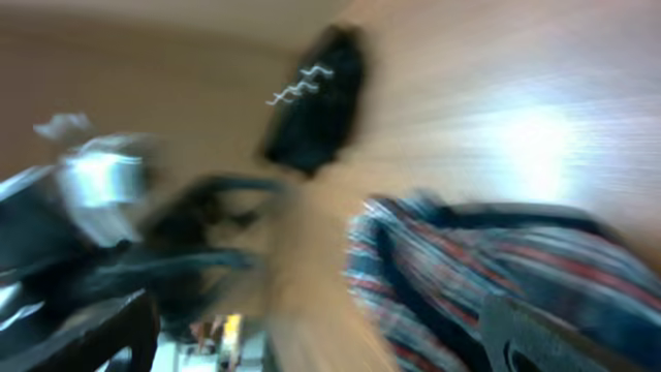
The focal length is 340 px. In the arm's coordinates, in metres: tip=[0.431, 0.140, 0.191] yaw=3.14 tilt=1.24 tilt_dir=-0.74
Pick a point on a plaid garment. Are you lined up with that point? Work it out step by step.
Plaid garment: at (554, 267)
Where the gripper would land if lowered vertically: (619, 296)
Offset right in the picture: about -0.024 m
Offset up in the picture: about 0.014 m
Picture right, in the arm's axes = (cos(yaw), sin(yaw)) = (cos(3.14), sin(3.14)) = (-1.000, 0.002)
Picture up, in the arm's axes = (-sin(yaw), cos(yaw)) = (-0.002, -1.000)
Move = offset right * picture right + offset up * picture up = -0.024 * (-1.000, 0.002) + 0.014 * (-0.002, -1.000) = (0.024, -0.014) m
New position = tip + move = (0.431, 0.140) + (0.024, -0.014) = (0.455, 0.126) m
Distance to move = sqrt(0.024^2 + (-0.014)^2) = 0.028 m
Lined up (within 0.02 m)? 0.028 >= 0.02, so no
